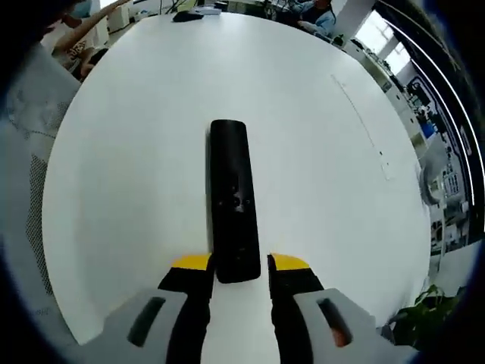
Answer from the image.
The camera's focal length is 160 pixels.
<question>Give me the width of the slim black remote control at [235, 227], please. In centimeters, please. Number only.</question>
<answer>3.6</answer>
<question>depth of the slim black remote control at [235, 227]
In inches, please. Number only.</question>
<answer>4.9</answer>
